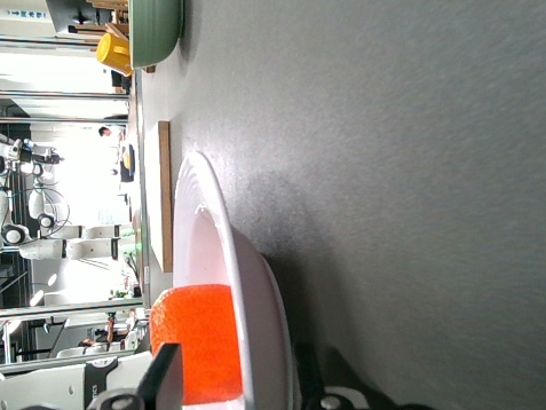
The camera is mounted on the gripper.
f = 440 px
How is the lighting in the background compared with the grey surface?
Parts of the background are very bright and washed out, while the grey surface is more dimly lit.

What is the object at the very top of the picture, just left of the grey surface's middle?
It looks like a green bowl or similar container, partly cut off by the edge of the picture.

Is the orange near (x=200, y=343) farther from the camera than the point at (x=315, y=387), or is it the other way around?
Of the orange near (x=200, y=343) and the point at (x=315, y=387), the more remote from the camera is the orange near (x=200, y=343).

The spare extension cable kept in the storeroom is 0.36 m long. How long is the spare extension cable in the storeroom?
0.36 m

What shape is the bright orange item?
It is a chunky block with rounded corners, roughly rectangular.

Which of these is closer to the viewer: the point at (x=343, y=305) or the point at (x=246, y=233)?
Comparing the point at (x=343, y=305) with the point at (x=246, y=233), the nearer to the camera is the point at (x=343, y=305).

